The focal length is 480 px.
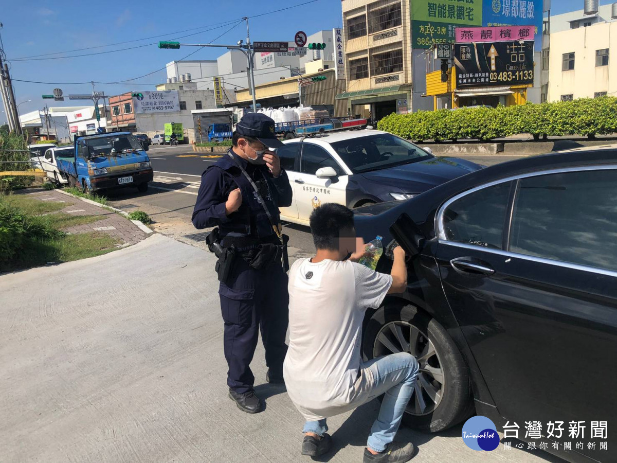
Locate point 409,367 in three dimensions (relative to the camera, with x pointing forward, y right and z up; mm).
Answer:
(2551, 531, -716)

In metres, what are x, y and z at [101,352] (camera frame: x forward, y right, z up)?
(4.36, -1.87, -1.09)

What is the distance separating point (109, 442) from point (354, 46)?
46.6 m

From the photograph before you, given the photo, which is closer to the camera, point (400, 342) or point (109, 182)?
point (400, 342)

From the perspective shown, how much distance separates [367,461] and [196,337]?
2344 mm

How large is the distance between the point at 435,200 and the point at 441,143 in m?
17.5

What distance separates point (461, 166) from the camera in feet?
21.7

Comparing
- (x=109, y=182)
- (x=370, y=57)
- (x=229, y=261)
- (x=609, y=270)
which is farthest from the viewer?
(x=370, y=57)

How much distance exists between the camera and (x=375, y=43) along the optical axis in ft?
142

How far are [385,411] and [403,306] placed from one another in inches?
23.1

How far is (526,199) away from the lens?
7.98 feet

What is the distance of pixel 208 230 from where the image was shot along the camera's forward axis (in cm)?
909

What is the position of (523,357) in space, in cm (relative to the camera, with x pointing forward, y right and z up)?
(227, 101, -59)

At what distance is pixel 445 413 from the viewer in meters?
2.66

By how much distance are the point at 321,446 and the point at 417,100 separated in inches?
1601

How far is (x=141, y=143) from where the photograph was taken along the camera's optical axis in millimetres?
15180

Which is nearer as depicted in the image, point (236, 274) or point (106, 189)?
point (236, 274)

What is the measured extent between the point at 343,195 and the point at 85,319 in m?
3.50

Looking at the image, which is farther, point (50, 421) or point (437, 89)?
point (437, 89)

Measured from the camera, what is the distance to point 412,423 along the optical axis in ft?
9.37

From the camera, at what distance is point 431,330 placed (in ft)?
8.66

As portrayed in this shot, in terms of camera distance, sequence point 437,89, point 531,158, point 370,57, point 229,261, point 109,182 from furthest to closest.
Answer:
point 370,57, point 437,89, point 109,182, point 229,261, point 531,158

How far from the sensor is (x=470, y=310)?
247 centimetres
